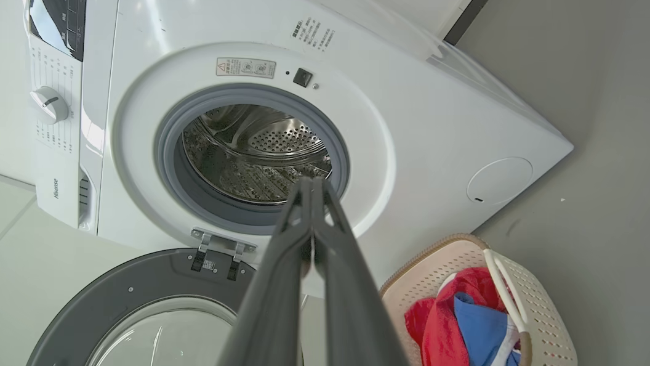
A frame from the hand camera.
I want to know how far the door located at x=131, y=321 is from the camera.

I'd say 52 cm.

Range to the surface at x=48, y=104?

41 cm, roughly.

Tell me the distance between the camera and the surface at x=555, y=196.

Roughly 56 cm.

